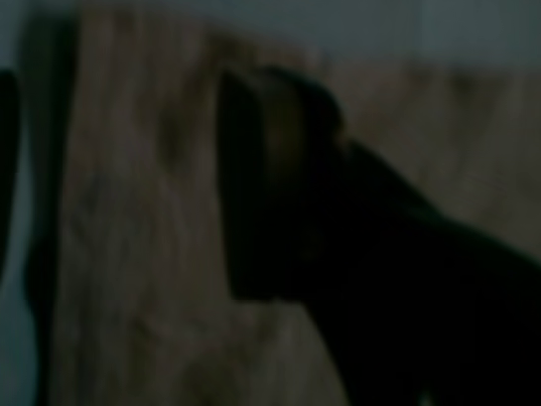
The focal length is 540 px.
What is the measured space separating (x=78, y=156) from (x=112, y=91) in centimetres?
2.0

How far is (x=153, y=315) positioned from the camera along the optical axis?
0.500 ft

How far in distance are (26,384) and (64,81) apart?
0.274ft

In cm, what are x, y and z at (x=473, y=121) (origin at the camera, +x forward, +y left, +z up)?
(18.8, -6.2, 2.6)

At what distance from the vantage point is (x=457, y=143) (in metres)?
0.187

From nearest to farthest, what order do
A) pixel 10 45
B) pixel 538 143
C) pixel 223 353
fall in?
1. pixel 10 45
2. pixel 223 353
3. pixel 538 143

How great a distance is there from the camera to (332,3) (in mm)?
164

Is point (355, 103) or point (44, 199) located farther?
point (355, 103)

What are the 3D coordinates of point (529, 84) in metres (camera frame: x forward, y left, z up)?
(0.195, -0.080, 0.039)

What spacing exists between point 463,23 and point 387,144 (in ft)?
0.148

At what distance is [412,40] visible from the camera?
6.94 inches

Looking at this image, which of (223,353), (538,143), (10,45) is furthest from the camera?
(538,143)

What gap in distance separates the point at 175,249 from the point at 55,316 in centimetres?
3.8

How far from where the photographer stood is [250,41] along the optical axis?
0.155m

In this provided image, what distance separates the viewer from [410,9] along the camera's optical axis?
0.573 ft

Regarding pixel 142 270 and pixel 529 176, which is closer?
pixel 142 270

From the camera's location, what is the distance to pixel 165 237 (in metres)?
0.151

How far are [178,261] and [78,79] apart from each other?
58mm

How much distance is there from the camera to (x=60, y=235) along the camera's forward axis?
0.139 meters

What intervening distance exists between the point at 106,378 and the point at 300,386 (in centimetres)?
5.9

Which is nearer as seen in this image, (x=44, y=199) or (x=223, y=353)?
(x=44, y=199)

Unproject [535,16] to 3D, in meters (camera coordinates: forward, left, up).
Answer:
(0.193, -0.082, 0.061)

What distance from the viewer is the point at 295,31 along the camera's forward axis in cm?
16.1
